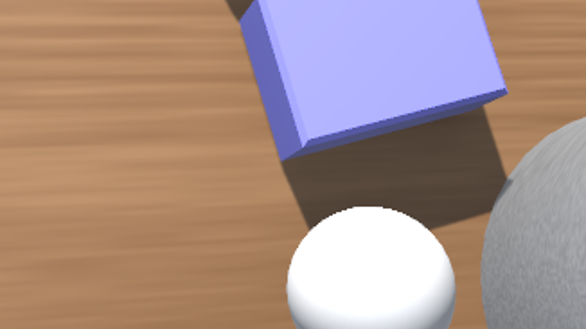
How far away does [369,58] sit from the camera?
0.572 ft

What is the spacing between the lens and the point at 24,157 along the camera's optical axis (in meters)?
0.168

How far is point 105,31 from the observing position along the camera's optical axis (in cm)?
17.7

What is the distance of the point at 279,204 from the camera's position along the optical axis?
0.182m

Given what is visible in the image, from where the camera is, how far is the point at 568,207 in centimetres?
16.8

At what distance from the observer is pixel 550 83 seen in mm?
206

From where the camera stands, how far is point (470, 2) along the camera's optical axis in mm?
183

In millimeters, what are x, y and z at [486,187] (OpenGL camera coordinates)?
(42, -5, -197)

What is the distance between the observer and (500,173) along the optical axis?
19.8 cm

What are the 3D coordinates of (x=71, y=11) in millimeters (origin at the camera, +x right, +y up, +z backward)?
(-45, 31, -176)

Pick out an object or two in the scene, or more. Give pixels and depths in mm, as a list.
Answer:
- block (371,54): 175 mm
- bulb (374,322): 153 mm
